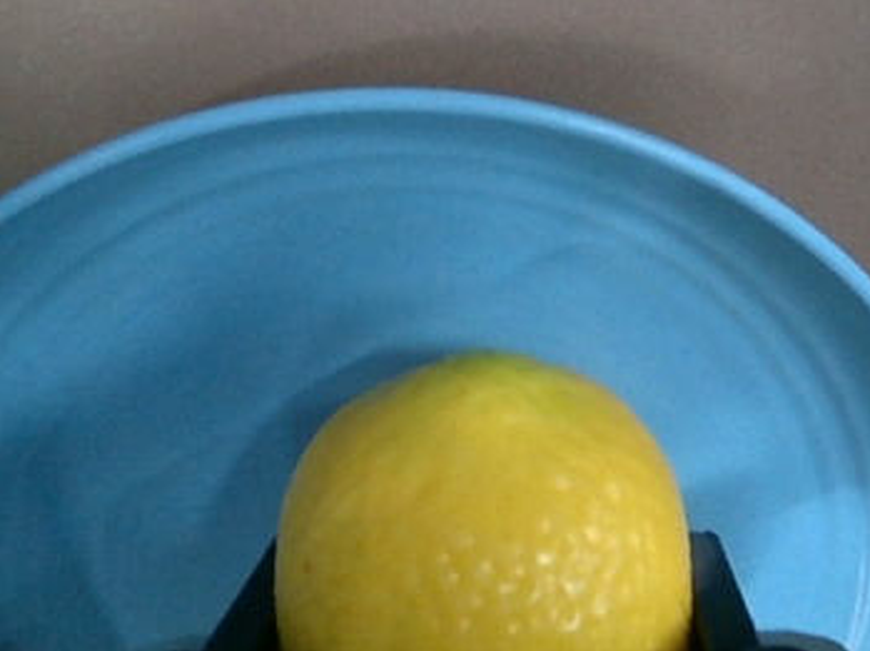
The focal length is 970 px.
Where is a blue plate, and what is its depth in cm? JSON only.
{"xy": [38, 462], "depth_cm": 15.9}
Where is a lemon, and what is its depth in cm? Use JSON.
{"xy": [482, 582], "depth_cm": 11.7}
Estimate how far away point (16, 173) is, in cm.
14.9
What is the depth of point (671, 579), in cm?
12.8
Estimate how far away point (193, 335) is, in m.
0.15
